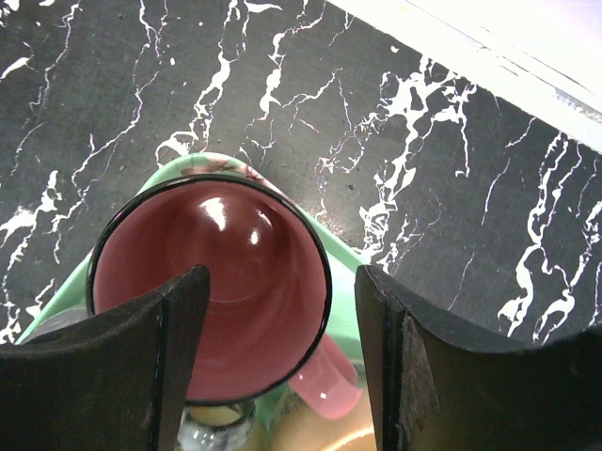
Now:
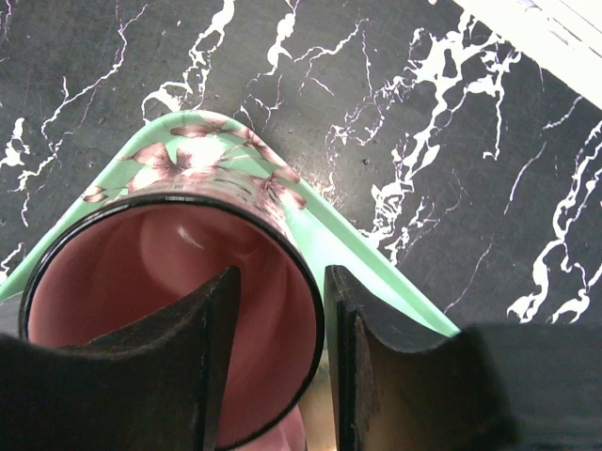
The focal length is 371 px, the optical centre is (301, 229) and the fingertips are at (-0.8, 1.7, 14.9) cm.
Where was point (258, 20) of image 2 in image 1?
[250, 76]
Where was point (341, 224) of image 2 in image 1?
[336, 243]
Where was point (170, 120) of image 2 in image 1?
[181, 163]
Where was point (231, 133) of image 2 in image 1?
[233, 170]
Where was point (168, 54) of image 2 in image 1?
[177, 109]
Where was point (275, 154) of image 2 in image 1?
[271, 185]
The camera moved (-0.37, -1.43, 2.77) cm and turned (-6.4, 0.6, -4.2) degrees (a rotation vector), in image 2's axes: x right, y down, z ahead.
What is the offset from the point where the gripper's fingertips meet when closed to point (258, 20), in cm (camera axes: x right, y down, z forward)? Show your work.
In image 1: (250, 76)
Lens distortion: small
Corrected for the turn = (250, 76) rotated by (6.4, -0.6, 4.2) degrees = (257, 21)
Disparity in x = 257 - 258 = -1 px, too small to triangulate
Depth by eye ≈ 20.1 cm
Right of the camera = (x - centre x) · depth / focal length = (258 - 301) · 20.1 / 371 = -2.3 cm
Down from the camera = (y - centre y) · depth / focal length = (20 - 229) · 20.1 / 371 = -11.3 cm
From the fingertips = (right, down, depth) - fingertips = (-2.3, -11.3, 20.1) - (-0.8, 1.7, 14.9) = (-1.5, -13.0, 5.2) cm
If I closed now, would that point be between the fingertips? no
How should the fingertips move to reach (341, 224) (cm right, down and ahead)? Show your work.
In image 1: (336, 243)
Lens distortion: small
Corrected for the turn = (336, 243) rotated by (6.4, -0.6, 4.2) degrees = (333, 204)
Disparity in y = 204 - 224 = -20 px
Pixels from centre = 204 - 229 = -25 px
Depth = (focal length · move down - pixels from centre · move ahead) / disparity = (371 · (-1.43) - (-25) · 2.77) / (-20) = (-530.53 - (-69.25)) / (-20) = -461.28 / (-20) = 23.1 cm
Right of the camera = (x - centre x) · depth / focal length = (341 - 301) · 23.1 / 371 = 2.5 cm
Down from the camera = (y - centre y) · depth / focal length = (224 - 229) · 23.1 / 371 = -0.3 cm
From the fingertips = (right, down, depth) - fingertips = (2.5, -0.3, 23.1) - (-0.8, 1.7, 14.9) = (3.3, -2.0, 8.2) cm
If I closed now, would that point be between the fingertips? no
